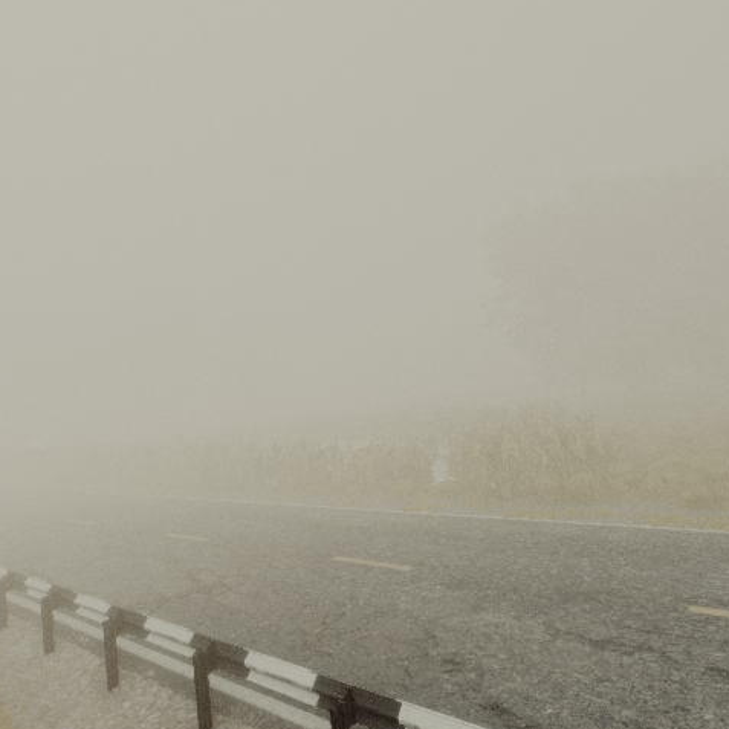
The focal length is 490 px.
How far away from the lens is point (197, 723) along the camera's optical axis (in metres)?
5.75

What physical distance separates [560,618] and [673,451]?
38.5ft

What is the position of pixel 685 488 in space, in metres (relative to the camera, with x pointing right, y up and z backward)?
(7.61, -2.91, -11.99)

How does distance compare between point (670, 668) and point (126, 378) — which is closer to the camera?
point (670, 668)

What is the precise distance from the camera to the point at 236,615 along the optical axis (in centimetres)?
797

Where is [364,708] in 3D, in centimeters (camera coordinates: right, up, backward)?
(-1, -300, -447)

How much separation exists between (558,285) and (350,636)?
33183 mm

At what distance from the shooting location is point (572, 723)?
4.82m

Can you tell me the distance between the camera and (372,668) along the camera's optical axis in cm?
609

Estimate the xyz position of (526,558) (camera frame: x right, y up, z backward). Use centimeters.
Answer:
(278, -333, -873)

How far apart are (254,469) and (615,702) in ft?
60.3

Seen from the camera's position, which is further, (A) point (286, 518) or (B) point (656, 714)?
(A) point (286, 518)

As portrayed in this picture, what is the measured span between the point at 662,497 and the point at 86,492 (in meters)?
23.4

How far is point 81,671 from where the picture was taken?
7218 mm

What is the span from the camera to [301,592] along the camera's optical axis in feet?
27.7

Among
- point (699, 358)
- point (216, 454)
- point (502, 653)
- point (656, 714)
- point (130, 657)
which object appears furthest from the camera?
point (699, 358)

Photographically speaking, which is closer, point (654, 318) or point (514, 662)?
point (514, 662)

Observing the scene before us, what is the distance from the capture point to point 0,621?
901cm

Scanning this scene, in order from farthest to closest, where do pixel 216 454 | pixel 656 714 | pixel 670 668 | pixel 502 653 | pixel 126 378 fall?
pixel 126 378 → pixel 216 454 → pixel 502 653 → pixel 670 668 → pixel 656 714
